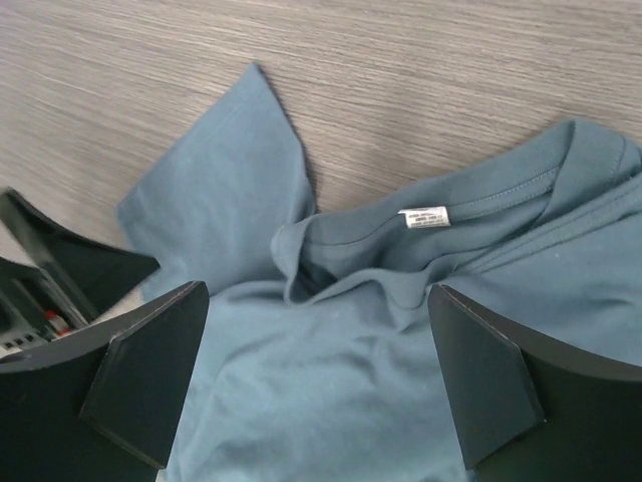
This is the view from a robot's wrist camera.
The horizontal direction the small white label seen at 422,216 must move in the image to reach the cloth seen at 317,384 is left.
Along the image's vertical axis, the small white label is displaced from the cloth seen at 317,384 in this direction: up.
